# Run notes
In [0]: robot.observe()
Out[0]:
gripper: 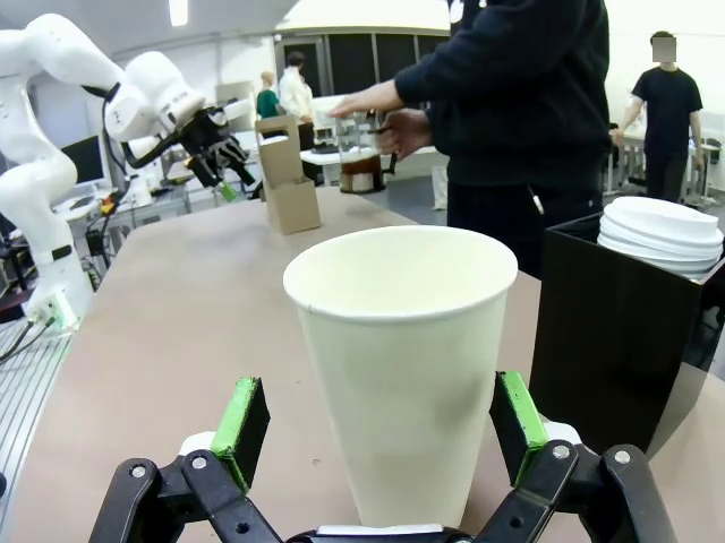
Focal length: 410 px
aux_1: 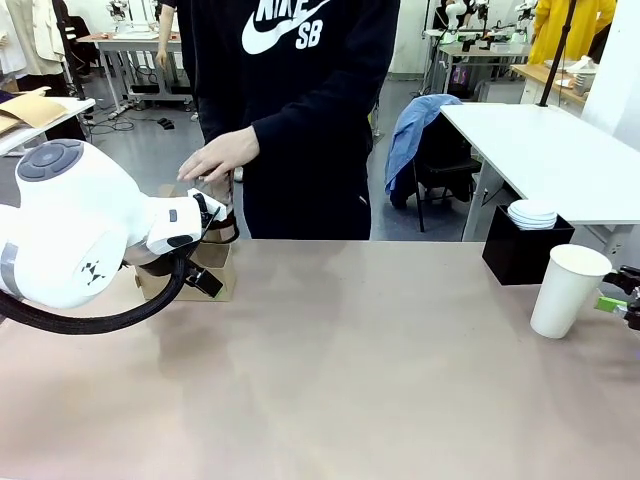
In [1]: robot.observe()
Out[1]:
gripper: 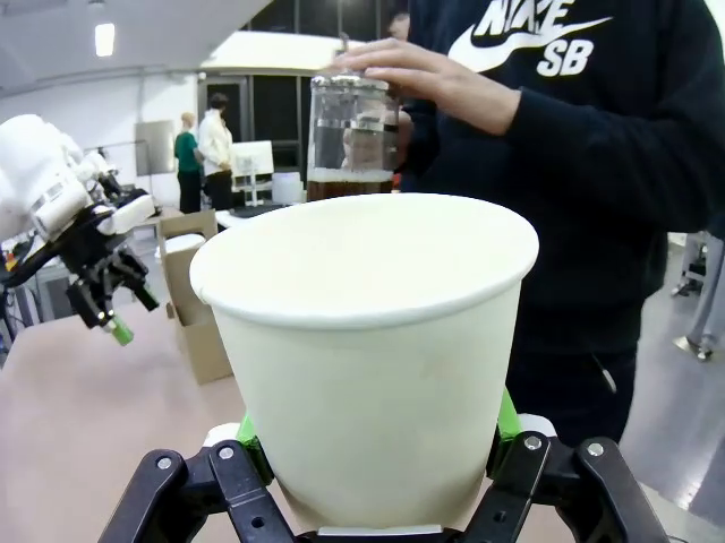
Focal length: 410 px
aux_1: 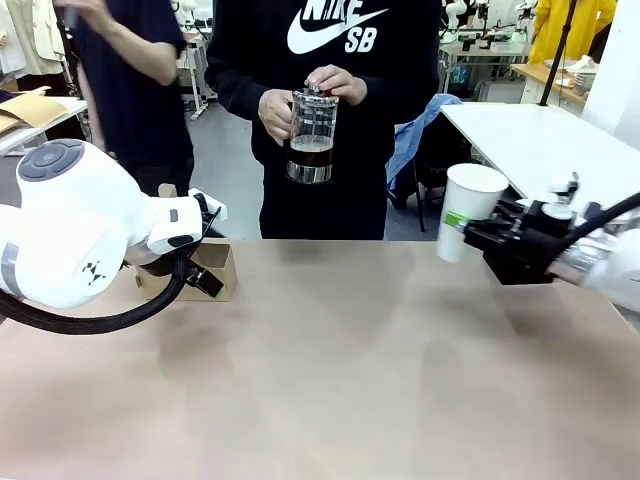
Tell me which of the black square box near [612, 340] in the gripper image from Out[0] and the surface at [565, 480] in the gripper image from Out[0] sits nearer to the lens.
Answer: The surface at [565, 480] in the gripper image from Out[0], by the look of it.
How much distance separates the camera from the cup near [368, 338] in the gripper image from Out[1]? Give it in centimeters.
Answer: Around 6.7 centimeters.
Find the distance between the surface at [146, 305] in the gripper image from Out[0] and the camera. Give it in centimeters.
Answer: Its depth is about 54.1 centimeters.
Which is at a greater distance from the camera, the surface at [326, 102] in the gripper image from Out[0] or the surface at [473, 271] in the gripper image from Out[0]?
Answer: The surface at [326, 102] in the gripper image from Out[0] is farther.
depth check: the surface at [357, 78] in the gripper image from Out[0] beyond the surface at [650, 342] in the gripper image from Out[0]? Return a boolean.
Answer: True
